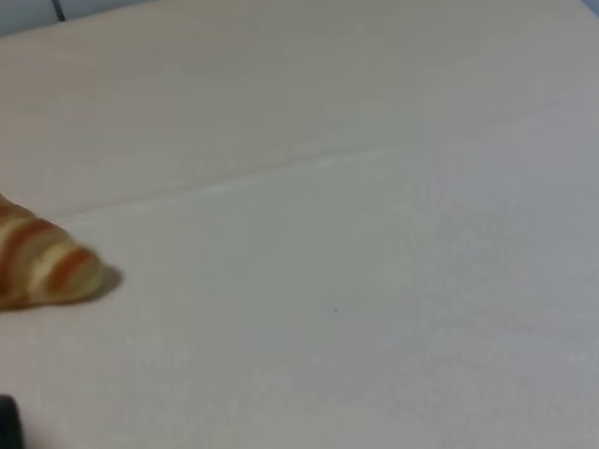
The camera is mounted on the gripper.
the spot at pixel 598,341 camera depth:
16.2 inches
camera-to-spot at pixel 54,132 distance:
22.3 inches
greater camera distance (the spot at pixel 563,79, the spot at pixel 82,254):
the spot at pixel 563,79
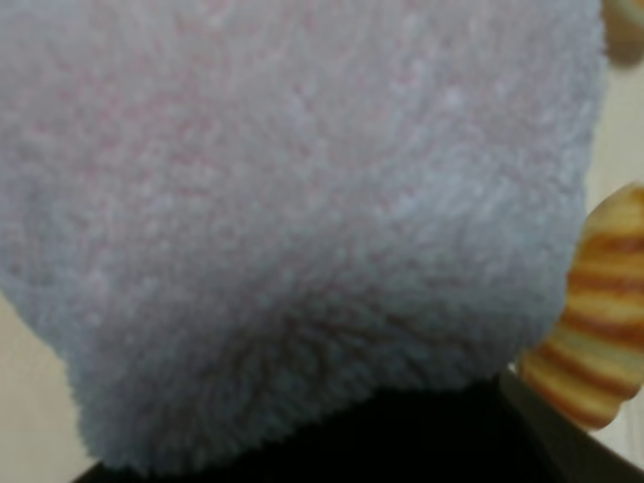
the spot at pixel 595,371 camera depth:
11.3 inches
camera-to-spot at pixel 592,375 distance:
11.4 inches
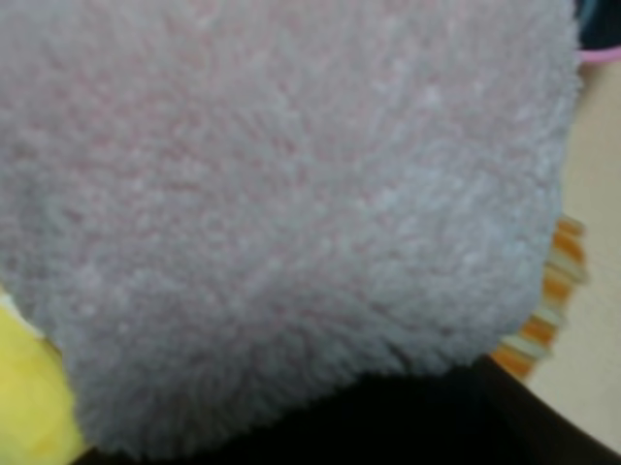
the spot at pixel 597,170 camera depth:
10.6 inches
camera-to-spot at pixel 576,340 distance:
11.0 inches
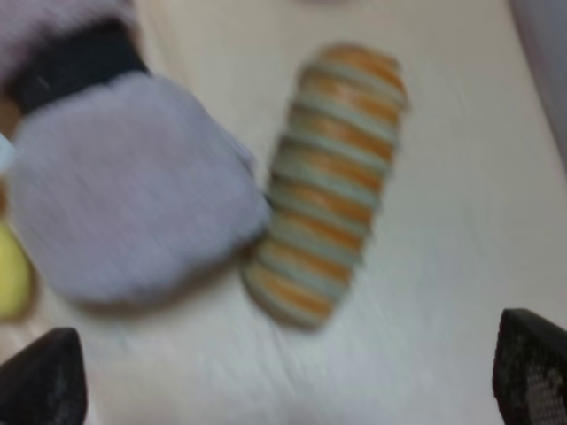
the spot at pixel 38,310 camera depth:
10.5 inches
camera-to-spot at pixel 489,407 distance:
12.7 inches
